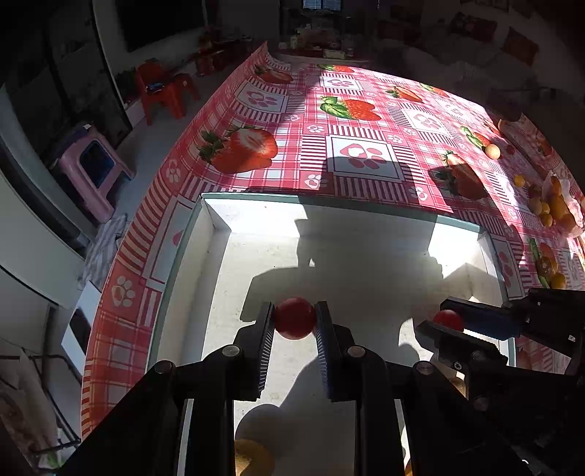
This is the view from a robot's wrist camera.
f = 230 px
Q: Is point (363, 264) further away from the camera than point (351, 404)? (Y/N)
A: Y
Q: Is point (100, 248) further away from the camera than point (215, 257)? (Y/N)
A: Y
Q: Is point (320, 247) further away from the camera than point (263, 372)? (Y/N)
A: Y
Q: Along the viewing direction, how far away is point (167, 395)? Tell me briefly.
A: It's roughly 51mm from the lens.
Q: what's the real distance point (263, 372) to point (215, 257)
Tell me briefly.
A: My estimate is 90mm.
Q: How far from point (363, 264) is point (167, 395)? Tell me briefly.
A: roughly 131mm
